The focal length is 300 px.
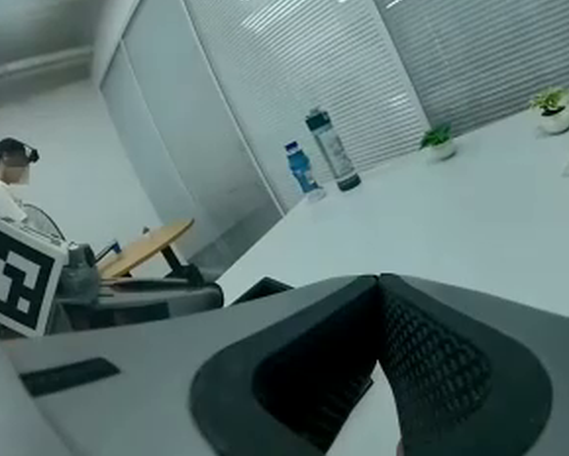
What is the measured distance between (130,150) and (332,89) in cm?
297.1

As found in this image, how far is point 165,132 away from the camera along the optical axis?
2541 mm

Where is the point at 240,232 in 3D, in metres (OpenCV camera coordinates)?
(-0.351, 0.042, 2.514)

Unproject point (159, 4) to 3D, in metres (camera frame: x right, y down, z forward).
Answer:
(-1.010, -1.473, 1.770)

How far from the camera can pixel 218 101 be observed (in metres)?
1.819

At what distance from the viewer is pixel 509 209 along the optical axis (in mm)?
346

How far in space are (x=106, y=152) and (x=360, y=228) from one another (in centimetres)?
374.3

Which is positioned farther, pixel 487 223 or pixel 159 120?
pixel 159 120

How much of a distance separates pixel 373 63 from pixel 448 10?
1.210 feet

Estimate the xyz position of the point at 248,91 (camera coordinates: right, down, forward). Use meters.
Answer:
(-0.235, -0.741, 1.586)

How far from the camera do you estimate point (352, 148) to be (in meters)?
1.323

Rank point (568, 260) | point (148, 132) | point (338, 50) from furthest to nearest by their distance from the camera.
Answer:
point (148, 132)
point (338, 50)
point (568, 260)

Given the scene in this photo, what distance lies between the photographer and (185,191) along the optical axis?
2832 mm

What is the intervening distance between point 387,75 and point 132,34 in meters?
2.369

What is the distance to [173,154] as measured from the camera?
263.0 cm

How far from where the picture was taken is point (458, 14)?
70.0 cm

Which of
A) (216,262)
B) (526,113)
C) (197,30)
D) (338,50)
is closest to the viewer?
(526,113)

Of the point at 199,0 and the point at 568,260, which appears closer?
the point at 568,260

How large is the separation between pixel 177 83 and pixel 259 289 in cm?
219.4

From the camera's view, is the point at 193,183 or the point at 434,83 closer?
the point at 434,83

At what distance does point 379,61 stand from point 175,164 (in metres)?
2.169

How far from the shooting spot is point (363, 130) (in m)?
1.226

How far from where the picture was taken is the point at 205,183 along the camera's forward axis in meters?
2.485
